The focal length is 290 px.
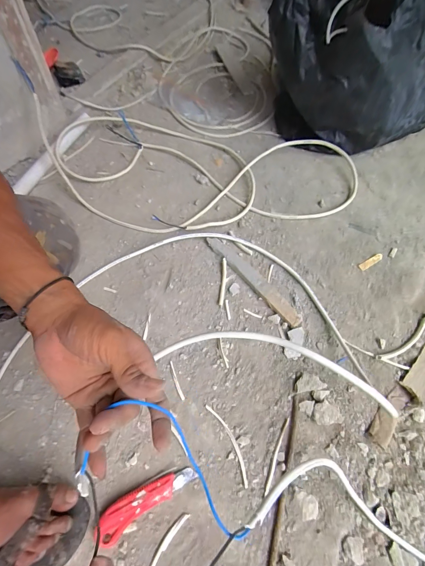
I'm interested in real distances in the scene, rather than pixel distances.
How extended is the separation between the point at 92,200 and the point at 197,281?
336 mm

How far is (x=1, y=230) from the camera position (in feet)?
0.854

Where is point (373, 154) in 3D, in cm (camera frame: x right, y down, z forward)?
(43.3, -35.0, 84.8)

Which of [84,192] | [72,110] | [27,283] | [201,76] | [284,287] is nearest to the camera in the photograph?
[27,283]

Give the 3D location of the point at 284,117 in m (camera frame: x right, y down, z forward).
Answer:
(0.185, -0.438, 0.808)

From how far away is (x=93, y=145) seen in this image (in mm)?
771

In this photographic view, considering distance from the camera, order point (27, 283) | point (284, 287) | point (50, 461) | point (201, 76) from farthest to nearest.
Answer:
point (201, 76) > point (284, 287) > point (50, 461) > point (27, 283)

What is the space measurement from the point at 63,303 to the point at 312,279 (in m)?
0.506

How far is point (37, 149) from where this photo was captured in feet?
2.348

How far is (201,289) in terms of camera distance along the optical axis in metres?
0.609

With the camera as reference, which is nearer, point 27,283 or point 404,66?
point 27,283

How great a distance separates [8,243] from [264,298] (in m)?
0.452

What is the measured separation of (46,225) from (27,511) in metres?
0.389

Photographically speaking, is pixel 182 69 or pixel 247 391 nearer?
pixel 247 391

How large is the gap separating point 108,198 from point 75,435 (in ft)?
1.714

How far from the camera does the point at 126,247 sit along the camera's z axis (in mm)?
641

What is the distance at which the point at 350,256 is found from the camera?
675mm

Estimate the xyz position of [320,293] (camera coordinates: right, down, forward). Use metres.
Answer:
(0.218, 0.025, 0.617)

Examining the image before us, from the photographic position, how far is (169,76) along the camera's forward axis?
0.942 metres

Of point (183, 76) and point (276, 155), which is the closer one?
point (276, 155)

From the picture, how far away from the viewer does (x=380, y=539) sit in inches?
17.17

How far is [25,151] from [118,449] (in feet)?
2.348

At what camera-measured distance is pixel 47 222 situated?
13.63 inches
